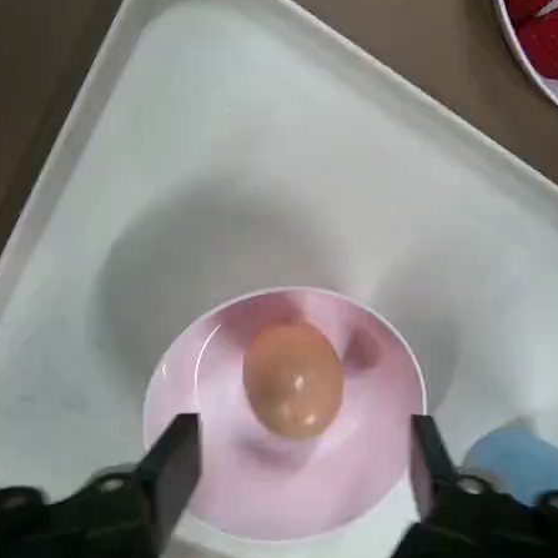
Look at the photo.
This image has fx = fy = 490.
Q1. would the brown egg be more than 4 inches across
(yes/no)
A1. no

